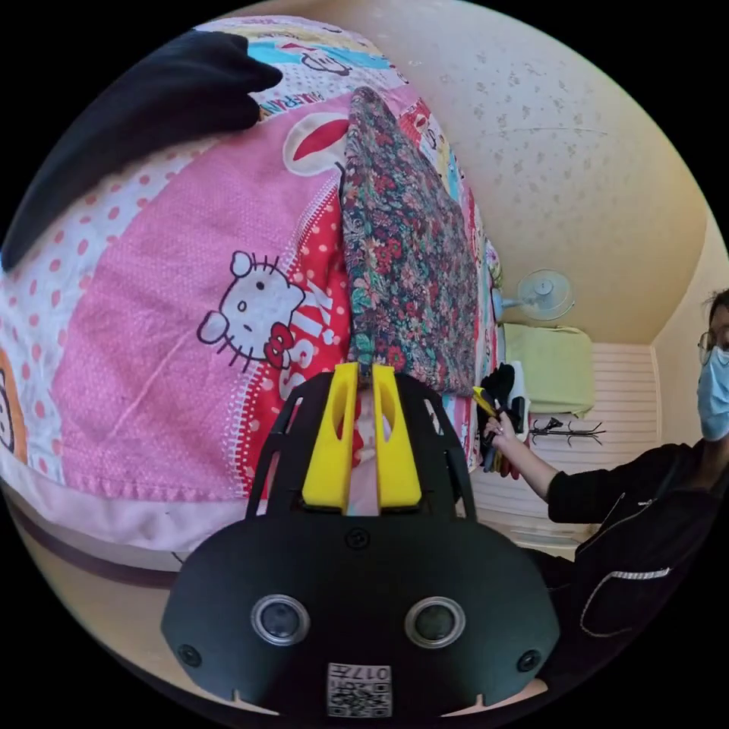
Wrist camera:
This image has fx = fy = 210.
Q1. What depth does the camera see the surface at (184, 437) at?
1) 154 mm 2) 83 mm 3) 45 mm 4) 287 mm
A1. 2)

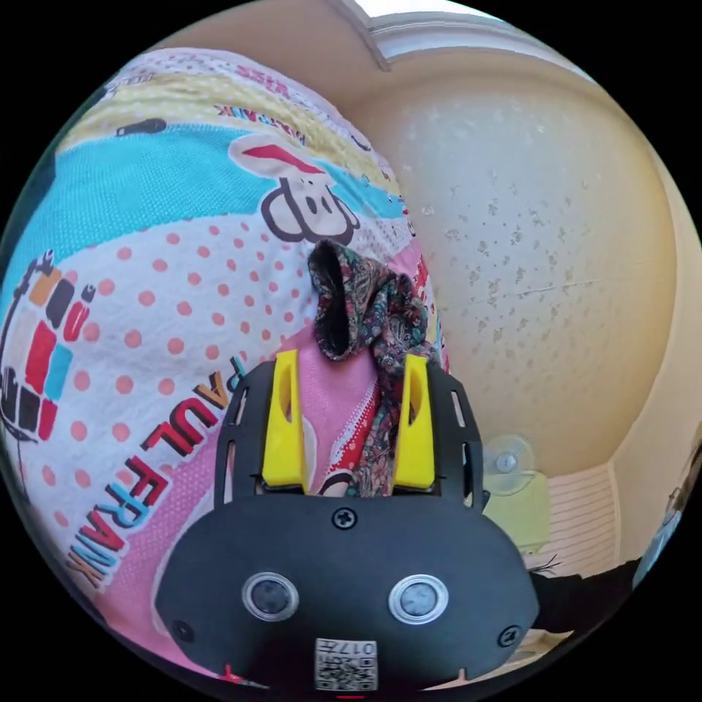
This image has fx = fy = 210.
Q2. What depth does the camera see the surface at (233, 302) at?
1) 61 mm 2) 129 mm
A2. 2)

